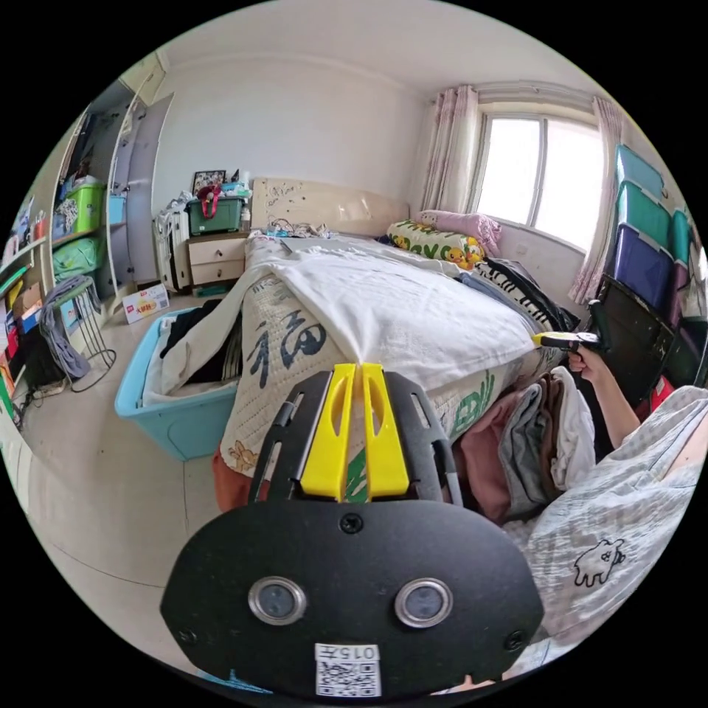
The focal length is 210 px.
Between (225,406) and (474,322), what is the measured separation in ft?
2.702

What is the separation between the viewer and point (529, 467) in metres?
0.489

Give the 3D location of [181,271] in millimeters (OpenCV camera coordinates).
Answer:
(-2346, -1194, 2043)

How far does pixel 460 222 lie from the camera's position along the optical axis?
2171 mm

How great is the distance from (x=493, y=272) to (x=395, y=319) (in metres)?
0.914

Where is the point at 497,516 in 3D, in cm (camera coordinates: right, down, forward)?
(51.4, 56.5, 51.5)

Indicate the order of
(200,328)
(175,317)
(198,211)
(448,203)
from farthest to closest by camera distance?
1. (448,203)
2. (198,211)
3. (175,317)
4. (200,328)

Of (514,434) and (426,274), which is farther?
(426,274)

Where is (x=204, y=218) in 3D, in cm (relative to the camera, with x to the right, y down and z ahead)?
(-206.0, -192.9, 196.0)

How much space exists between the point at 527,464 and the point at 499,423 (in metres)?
0.194

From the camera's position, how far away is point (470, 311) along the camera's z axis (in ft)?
1.816

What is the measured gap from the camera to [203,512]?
57.1cm

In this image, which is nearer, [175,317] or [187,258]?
[175,317]

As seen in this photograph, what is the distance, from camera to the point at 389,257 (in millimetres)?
1177

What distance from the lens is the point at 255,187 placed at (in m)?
2.328

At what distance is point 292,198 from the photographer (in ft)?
8.804

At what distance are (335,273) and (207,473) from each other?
0.990 m

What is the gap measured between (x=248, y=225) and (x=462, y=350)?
344.0cm

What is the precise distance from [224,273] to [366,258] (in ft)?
7.323

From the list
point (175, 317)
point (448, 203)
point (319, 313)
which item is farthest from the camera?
point (448, 203)

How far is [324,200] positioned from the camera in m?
2.929

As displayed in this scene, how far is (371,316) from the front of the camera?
1.345 feet

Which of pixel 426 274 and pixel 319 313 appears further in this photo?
pixel 426 274
